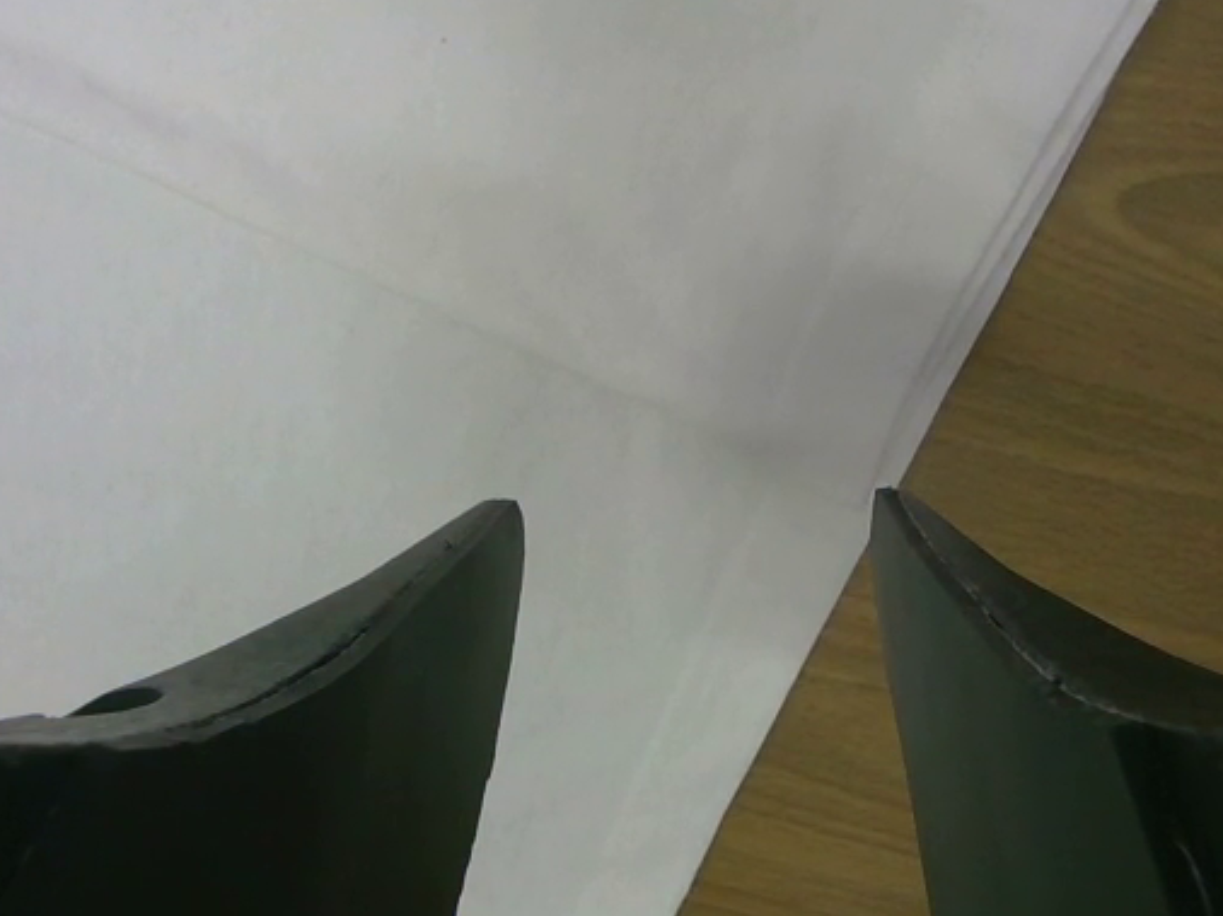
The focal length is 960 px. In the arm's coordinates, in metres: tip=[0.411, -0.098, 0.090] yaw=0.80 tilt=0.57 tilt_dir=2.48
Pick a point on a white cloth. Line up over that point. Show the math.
White cloth: at (581, 160)
Where the gripper would land: (722, 396)
Gap right in the image: about -0.028 m
Gap up in the image: about 0.050 m
Image right, in the arm's axes = (cos(yaw), sin(yaw)) = (cos(0.80), sin(0.80)) = (0.697, 0.717)
Image up, in the arm's axes = (-sin(yaw), cos(yaw)) = (-0.717, 0.697)
Move = gap right * image right + gap up * image up = -0.028 * (0.697, 0.717) + 0.050 * (-0.717, 0.697) = (-0.055, 0.015) m
New position = tip + move = (0.411, -0.098) + (-0.055, 0.015) = (0.356, -0.083) m
Length of the move = sqrt((-0.055)^2 + 0.015^2) = 0.057 m
Already lined up (within 0.02 m)? 0.057 >= 0.02, so no
